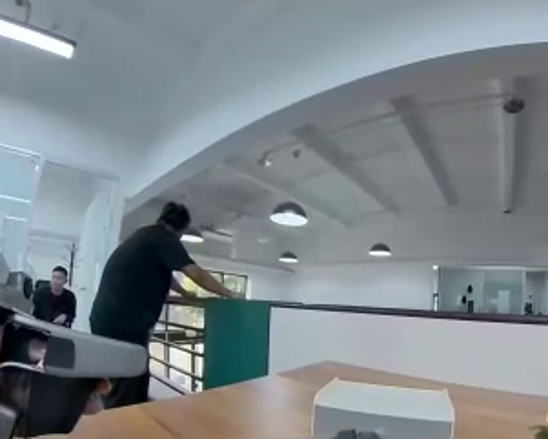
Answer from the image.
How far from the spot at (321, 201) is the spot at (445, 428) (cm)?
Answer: 542 cm
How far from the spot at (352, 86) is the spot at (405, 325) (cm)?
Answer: 133 cm
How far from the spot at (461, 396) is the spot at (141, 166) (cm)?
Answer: 398 cm
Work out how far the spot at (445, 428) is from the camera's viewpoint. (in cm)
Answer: 29 cm
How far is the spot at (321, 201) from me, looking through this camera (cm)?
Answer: 561 cm
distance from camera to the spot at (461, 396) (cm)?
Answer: 54 cm
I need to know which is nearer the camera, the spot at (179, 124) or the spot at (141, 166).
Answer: the spot at (179, 124)
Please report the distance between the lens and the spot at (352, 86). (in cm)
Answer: 153 cm
